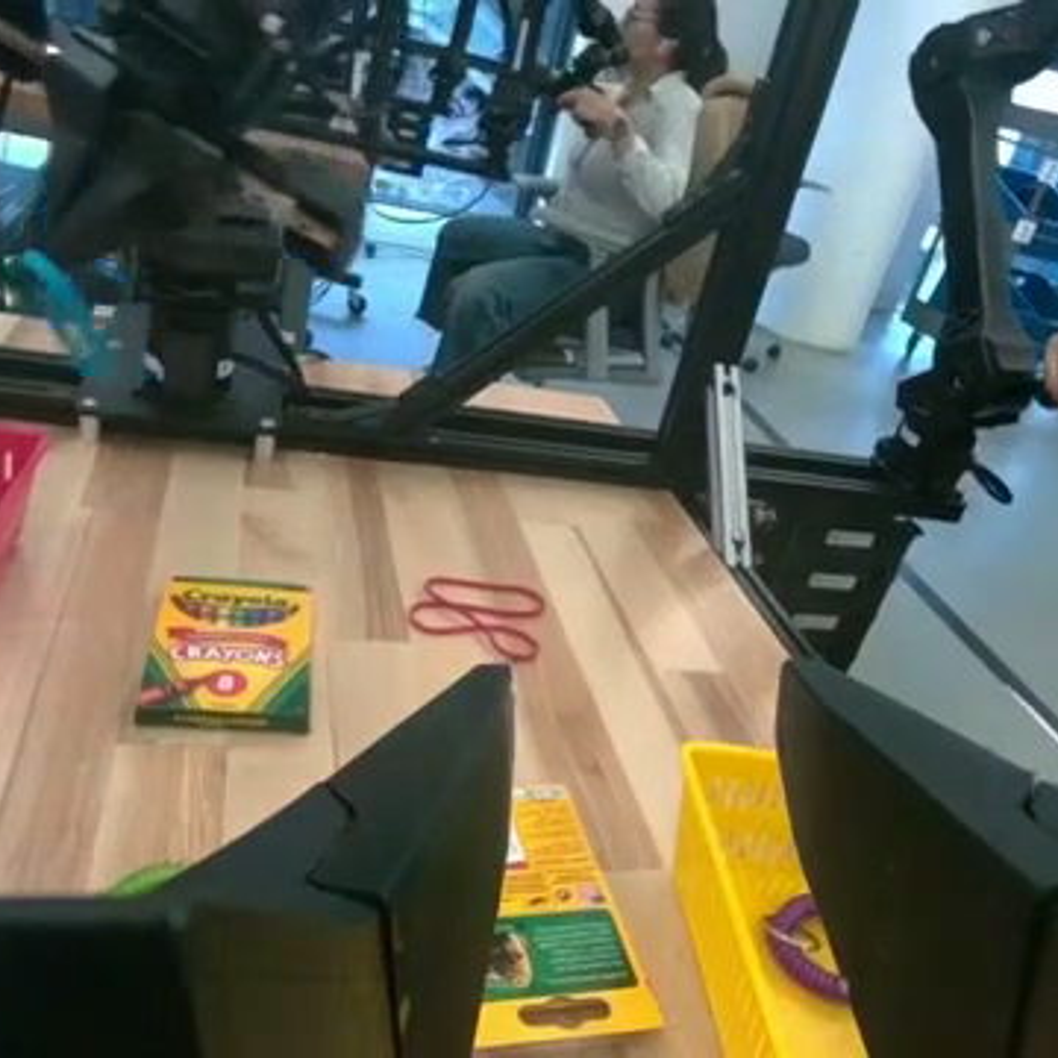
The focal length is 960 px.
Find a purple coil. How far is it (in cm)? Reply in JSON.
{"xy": [789, 950], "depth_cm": 36.5}
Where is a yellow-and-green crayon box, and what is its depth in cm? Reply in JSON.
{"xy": [233, 627], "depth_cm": 45.3}
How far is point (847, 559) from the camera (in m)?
0.820
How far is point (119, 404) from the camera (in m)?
0.605
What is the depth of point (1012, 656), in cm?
256.7
